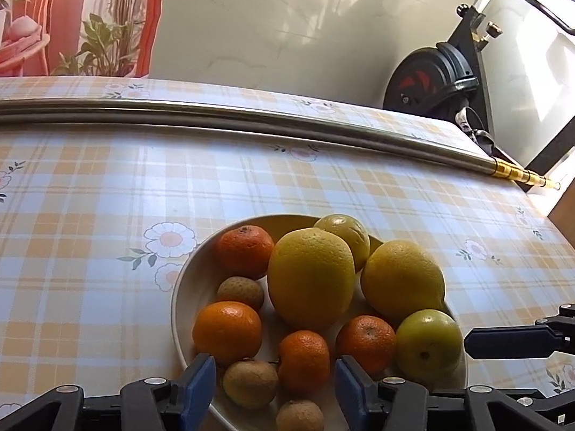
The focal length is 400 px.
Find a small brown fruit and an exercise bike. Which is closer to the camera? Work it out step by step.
Small brown fruit: pixel (300, 422), depth: about 18.8 cm
Exercise bike: pixel (439, 81), depth: about 118.0 cm
Depths: 18.8 < 118.0
Closer to the camera: small brown fruit
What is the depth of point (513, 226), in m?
0.459
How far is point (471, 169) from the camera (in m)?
0.538
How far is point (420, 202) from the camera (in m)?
0.426
